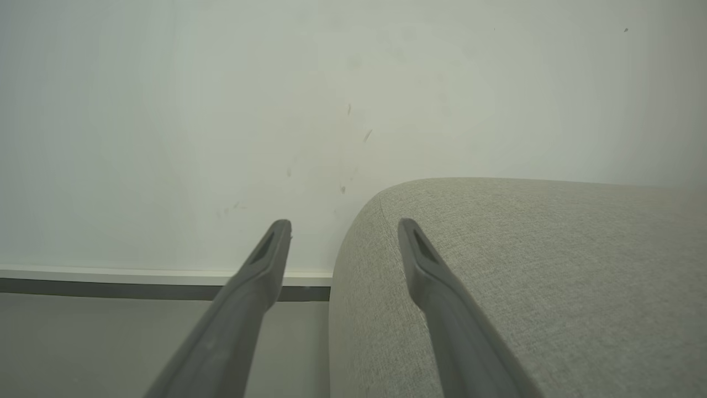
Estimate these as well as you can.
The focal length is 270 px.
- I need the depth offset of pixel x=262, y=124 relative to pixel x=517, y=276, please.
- 10 inches.
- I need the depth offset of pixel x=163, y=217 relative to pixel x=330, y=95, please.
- 2 inches.
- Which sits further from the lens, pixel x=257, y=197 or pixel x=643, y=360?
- Pixel x=257, y=197.
